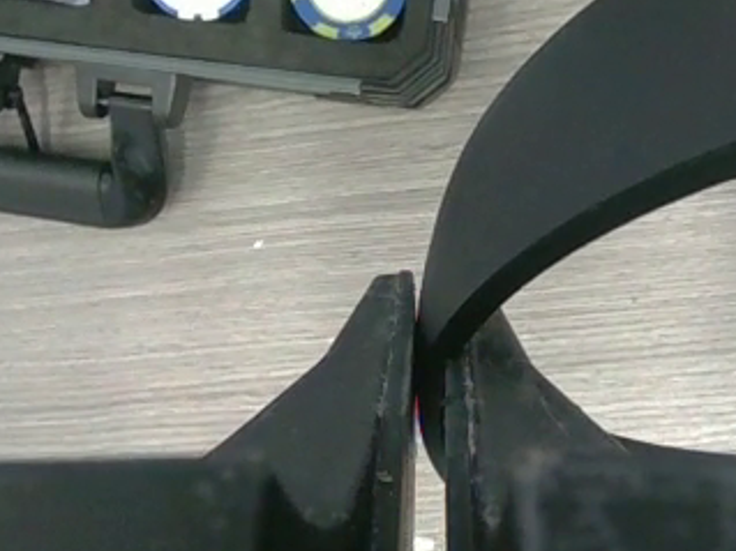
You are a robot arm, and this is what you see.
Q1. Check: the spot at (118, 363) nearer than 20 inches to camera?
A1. yep

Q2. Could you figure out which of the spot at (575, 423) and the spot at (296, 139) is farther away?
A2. the spot at (296, 139)

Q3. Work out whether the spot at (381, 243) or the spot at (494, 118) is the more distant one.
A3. the spot at (381, 243)

